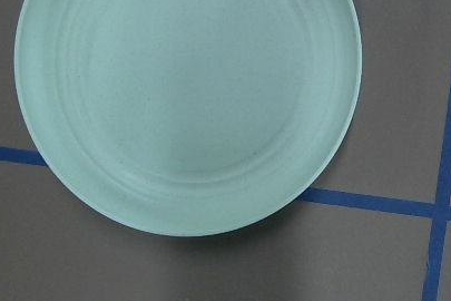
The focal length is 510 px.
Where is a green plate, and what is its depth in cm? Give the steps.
Location: (188, 42)
Edge pixels: (15, 59), (360, 59)
Apparent span = 360 - 15 = 345 px
Real span ≈ 22.9 cm
Distance from the camera = focal length × real span / apparent span = 510 × 22.9 / 345 = 33.9 cm
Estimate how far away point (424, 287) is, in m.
0.36
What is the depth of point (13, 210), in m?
0.37
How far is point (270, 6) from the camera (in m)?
0.35
